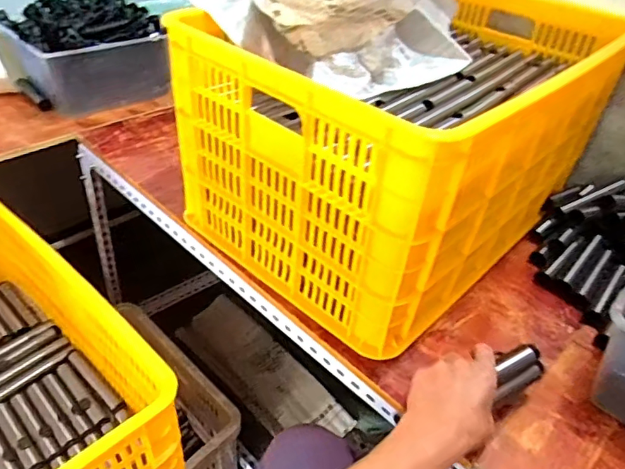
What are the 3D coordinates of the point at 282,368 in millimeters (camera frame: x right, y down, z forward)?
(-78, 342, 1274)

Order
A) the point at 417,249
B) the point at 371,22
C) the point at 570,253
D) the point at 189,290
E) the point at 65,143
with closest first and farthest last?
the point at 417,249 < the point at 371,22 < the point at 570,253 < the point at 65,143 < the point at 189,290

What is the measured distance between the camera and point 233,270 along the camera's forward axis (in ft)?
2.45

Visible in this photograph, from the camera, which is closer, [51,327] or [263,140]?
[263,140]

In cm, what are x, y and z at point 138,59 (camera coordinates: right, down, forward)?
(-36.7, -36.9, 106.0)

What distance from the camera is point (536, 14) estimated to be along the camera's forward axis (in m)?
0.84

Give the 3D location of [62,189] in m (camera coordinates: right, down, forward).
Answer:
(-0.527, -0.095, 1.051)

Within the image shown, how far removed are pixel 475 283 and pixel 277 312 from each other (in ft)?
0.95

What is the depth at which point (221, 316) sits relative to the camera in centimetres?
140.6

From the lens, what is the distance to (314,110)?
0.50m

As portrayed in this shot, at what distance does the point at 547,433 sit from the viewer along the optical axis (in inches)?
22.05

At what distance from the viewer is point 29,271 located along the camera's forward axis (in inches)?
35.19

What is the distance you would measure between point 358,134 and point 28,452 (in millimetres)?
674

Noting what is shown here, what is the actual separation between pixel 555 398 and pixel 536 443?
73mm

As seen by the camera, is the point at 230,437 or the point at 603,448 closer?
the point at 603,448

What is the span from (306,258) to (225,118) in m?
0.20

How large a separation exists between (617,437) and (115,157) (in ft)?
2.89

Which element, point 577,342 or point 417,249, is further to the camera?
point 577,342

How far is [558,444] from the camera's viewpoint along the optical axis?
55.1 centimetres

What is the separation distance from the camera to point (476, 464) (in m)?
0.53

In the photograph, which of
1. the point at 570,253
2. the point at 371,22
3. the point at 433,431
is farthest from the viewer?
the point at 570,253

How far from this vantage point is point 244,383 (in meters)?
1.30

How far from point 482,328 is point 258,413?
2.433ft
